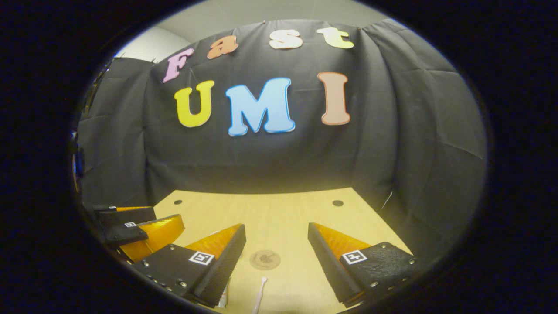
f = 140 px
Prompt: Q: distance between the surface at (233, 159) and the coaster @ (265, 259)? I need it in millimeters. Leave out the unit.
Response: 570

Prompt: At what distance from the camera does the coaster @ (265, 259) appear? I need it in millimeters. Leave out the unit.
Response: 318

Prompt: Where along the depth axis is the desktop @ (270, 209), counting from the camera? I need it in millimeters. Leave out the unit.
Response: 600

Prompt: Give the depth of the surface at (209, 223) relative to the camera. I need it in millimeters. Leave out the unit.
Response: 505

